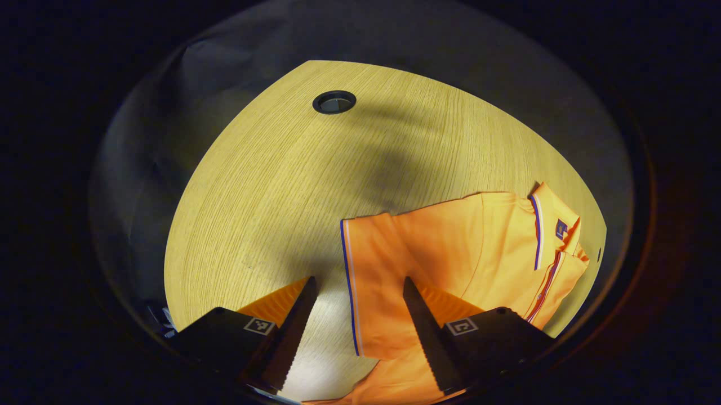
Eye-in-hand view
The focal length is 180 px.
Which is closer to where the photo was taken from, the spot at pixel (233, 126) or the spot at pixel (475, 246)?
Answer: the spot at pixel (475, 246)
How far is the spot at pixel (333, 289) located from the spot at pixel (488, 160)?
Answer: 0.239m
Of the two, the spot at pixel (253, 126) and the spot at pixel (333, 289), which one is farther back?
Answer: the spot at pixel (253, 126)
Along the viewing direction, how far away is the spot at pixel (488, 160)?
Answer: 0.175m
Could you estimate how far the spot at pixel (503, 134) is from the camera?
Answer: 0.184m
How far is the spot at pixel (254, 192) from where the picture was taken?
Answer: 0.175m
